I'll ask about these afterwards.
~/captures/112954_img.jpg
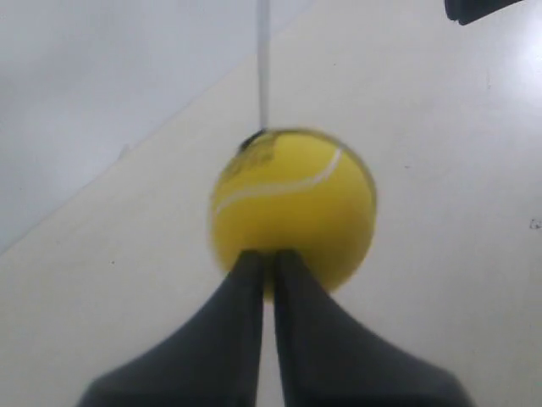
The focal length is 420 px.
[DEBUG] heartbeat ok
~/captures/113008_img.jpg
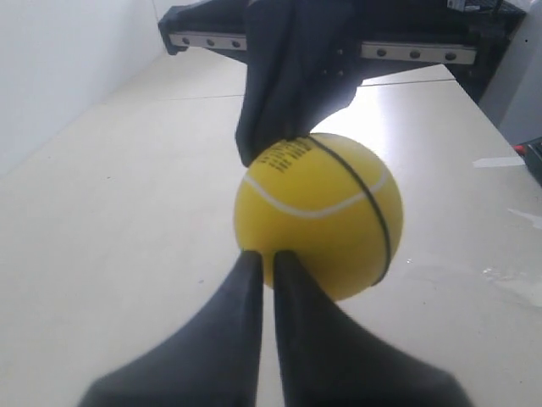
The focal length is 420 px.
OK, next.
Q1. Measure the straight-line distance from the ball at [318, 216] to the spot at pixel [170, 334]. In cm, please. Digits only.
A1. 25.5

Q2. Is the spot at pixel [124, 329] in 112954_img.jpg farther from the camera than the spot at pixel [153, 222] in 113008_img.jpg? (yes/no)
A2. no

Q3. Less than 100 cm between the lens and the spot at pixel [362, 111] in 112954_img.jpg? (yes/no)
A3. yes

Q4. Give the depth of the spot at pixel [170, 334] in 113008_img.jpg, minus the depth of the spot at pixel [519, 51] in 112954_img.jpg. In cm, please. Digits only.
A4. -21.8

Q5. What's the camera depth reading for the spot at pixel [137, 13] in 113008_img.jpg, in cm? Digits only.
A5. 101.9

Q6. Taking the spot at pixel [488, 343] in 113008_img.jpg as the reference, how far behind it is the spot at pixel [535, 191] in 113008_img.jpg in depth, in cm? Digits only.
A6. 14.0

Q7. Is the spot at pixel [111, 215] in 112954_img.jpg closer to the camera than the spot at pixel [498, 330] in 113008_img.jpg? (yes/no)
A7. no

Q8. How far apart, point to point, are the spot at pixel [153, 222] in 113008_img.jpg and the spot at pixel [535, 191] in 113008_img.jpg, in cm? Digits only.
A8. 41.1

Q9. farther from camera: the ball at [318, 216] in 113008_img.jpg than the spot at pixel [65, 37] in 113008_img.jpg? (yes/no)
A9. no

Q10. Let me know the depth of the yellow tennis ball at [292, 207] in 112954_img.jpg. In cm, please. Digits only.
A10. 13.7

